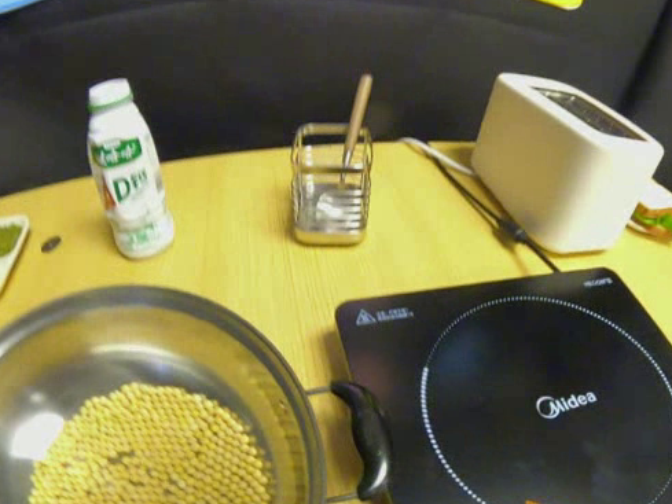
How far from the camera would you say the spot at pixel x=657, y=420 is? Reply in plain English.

Along the camera's viewing axis, the spot at pixel x=657, y=420 is 21.5 centimetres out.

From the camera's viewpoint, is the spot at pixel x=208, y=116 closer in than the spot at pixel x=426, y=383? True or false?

false

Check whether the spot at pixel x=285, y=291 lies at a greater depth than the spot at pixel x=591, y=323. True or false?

true

